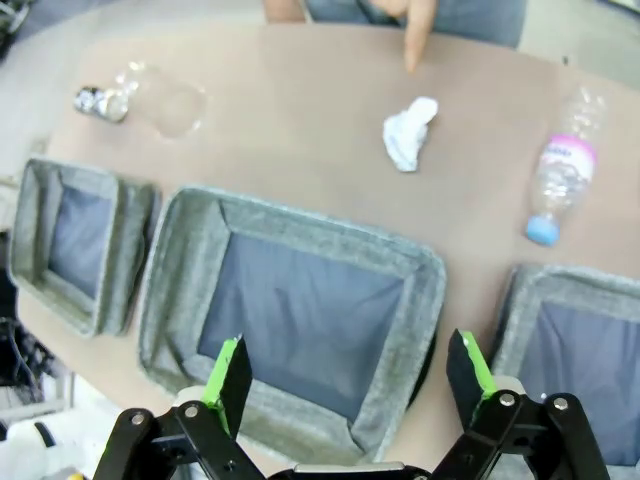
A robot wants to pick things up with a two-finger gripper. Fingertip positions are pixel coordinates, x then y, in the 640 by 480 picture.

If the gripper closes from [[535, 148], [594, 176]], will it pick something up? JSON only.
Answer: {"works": true}

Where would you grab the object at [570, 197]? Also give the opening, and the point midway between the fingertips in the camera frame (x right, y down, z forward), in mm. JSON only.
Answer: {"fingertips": [[533, 145], [596, 179]], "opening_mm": 75, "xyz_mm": [241, -85, 294]}

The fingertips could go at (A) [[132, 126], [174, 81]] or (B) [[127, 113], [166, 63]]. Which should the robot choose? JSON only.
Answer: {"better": "B", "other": "slips"}

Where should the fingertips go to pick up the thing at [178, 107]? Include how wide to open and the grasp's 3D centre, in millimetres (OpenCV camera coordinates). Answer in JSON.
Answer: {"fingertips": [[124, 112], [170, 65]], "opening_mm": 85, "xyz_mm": [-214, -200, 393]}

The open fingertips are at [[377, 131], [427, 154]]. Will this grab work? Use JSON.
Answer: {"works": true}

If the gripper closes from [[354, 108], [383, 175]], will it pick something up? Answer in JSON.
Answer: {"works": false, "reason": "misses"}

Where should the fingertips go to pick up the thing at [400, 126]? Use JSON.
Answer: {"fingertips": [[379, 126], [433, 146]]}

